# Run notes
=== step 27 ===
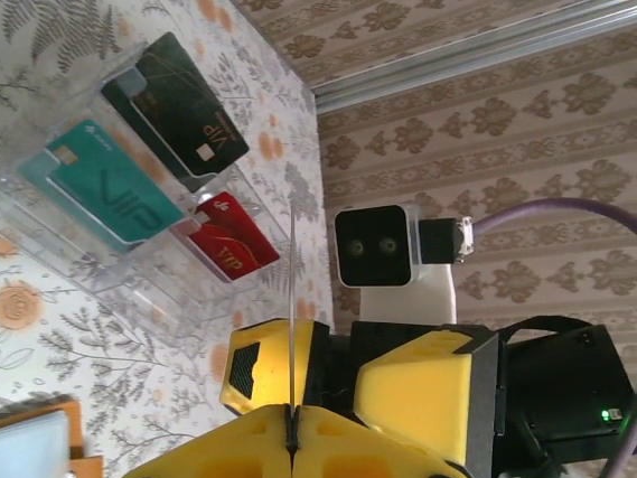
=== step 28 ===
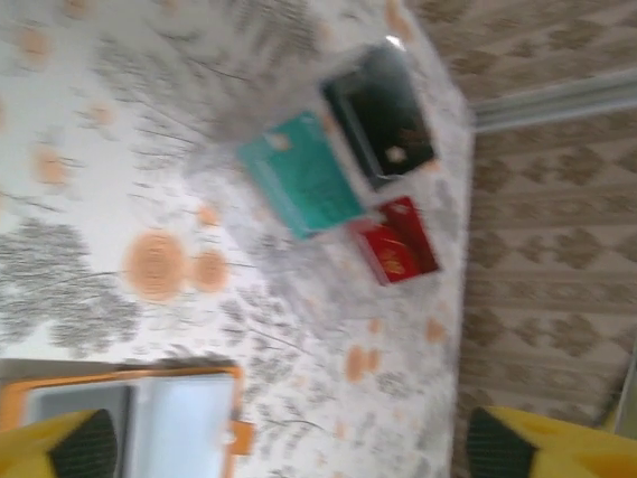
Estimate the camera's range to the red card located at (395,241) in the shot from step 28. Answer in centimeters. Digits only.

34.5

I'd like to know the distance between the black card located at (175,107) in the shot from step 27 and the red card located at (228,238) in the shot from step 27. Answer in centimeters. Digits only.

10.8

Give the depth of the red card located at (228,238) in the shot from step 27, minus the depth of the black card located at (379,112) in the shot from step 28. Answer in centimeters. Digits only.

5.8

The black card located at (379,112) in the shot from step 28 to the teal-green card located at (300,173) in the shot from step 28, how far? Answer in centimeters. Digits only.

6.6

